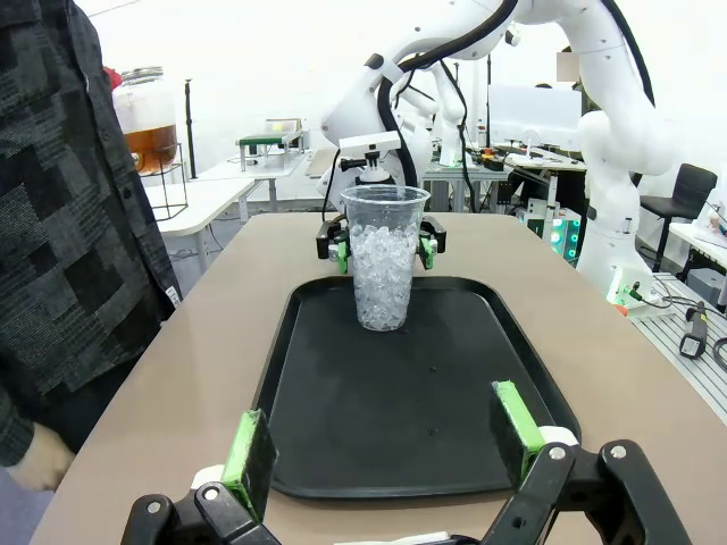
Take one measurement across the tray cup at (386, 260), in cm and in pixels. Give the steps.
Physical size ≈ 16.1 cm
Edge pixels: (386, 185), (386, 330)
Size in the image = 330 − 185 = 145 px
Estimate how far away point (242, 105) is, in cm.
324.1
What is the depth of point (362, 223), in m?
0.40
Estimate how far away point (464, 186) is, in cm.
250.9
